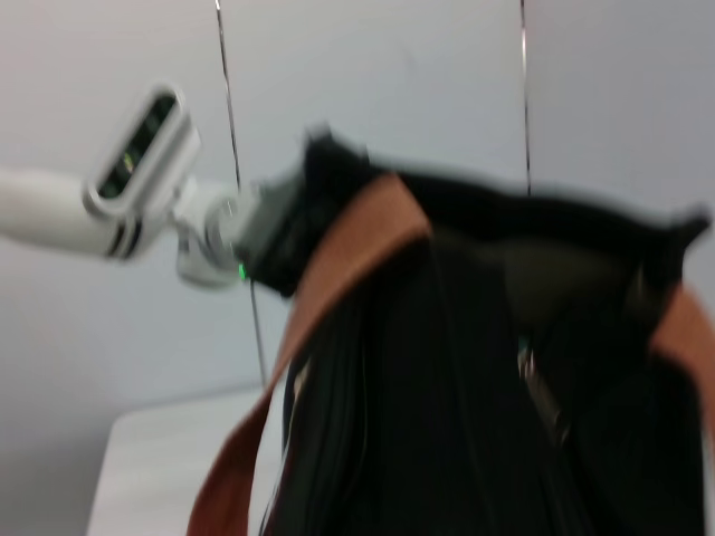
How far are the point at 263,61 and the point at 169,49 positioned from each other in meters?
0.105

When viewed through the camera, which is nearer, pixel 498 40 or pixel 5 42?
pixel 5 42

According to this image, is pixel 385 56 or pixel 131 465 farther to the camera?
pixel 385 56

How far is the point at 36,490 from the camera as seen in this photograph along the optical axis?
811 millimetres

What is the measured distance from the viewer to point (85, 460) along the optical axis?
820 millimetres

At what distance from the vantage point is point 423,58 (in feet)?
2.804

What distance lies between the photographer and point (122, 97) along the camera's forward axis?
759mm

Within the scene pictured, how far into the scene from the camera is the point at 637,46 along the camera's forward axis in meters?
0.717

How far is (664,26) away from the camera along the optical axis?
0.680 metres

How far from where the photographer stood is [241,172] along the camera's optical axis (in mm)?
812

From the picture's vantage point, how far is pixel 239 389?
0.860 m

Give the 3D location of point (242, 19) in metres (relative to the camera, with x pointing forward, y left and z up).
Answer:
(0.782, 0.140, 0.287)

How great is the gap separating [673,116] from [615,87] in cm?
9.1

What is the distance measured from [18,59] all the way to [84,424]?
0.418 metres

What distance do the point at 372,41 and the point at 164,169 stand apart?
1.540 feet

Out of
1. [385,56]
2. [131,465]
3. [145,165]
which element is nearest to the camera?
[145,165]

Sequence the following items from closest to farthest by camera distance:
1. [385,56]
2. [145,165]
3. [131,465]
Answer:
[145,165] → [131,465] → [385,56]

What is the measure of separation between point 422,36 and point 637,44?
0.257 m

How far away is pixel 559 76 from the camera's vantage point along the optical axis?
33.24 inches

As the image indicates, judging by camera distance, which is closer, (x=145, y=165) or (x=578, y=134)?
(x=145, y=165)

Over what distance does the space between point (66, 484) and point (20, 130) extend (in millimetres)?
416

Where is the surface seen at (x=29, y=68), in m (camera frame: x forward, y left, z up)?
(0.728, 0.357, 0.215)

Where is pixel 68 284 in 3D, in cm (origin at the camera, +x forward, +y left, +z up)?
(77.8, 33.8, -1.6)
